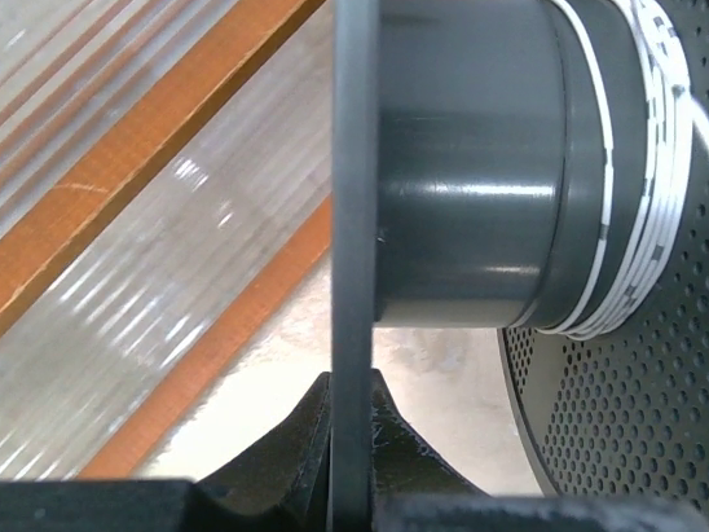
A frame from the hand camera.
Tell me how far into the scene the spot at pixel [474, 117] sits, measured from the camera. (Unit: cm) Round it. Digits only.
11
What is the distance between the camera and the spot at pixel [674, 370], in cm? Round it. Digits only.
11
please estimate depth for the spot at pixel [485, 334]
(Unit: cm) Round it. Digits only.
34
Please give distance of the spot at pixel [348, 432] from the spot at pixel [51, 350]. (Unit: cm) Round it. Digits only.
32
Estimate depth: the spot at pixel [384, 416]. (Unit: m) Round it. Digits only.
0.10
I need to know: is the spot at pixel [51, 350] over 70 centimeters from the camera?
No
